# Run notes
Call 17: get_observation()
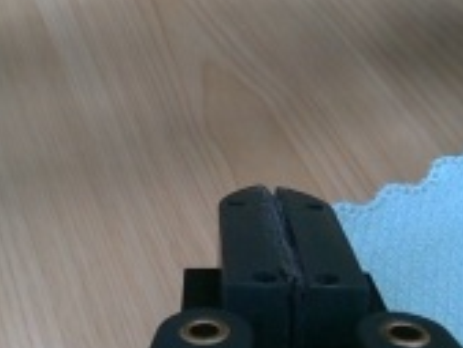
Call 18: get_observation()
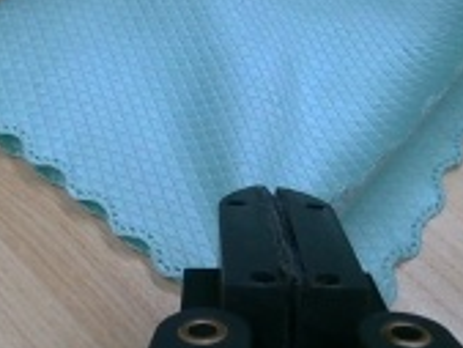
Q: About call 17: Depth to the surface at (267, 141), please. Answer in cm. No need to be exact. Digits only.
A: 19
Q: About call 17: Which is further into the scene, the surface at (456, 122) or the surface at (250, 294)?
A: surface at (456, 122)
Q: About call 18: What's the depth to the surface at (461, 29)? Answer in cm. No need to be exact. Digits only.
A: 17
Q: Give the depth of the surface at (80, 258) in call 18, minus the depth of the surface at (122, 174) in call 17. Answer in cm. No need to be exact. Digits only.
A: -5
